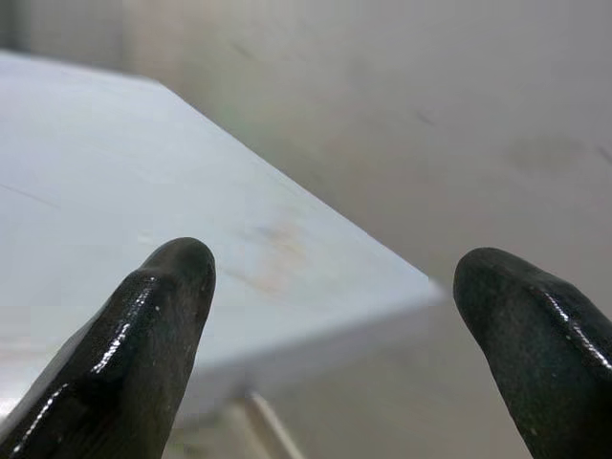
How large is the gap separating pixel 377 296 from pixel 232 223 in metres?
0.134

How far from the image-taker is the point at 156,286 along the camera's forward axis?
71 millimetres

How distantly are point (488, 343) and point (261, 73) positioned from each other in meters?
0.838

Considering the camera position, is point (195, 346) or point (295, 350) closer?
point (195, 346)

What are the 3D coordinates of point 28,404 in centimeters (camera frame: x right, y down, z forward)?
(-3.9, 2.5, 5.4)

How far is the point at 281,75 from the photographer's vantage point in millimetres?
798

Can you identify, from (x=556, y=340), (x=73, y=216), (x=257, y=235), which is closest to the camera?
(x=556, y=340)

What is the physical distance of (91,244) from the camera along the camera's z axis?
0.249m

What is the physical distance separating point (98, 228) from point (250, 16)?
0.736m

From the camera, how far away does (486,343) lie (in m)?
0.088

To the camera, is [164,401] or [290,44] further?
[290,44]

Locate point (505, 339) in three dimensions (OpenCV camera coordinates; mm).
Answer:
(41, 23, 80)

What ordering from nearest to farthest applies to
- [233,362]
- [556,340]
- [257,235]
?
[556,340] → [233,362] → [257,235]

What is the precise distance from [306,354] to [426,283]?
148 mm

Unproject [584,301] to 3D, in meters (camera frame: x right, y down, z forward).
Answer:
(0.050, 0.013, 0.070)

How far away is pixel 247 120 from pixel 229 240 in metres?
0.628

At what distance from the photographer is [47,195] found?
286 millimetres

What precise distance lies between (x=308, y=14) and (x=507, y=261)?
0.796 m

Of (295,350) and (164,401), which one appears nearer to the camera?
(164,401)

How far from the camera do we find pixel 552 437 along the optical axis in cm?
6.7

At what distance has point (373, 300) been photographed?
0.288 metres

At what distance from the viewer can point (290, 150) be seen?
2.634 ft

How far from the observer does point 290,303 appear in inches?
10.03
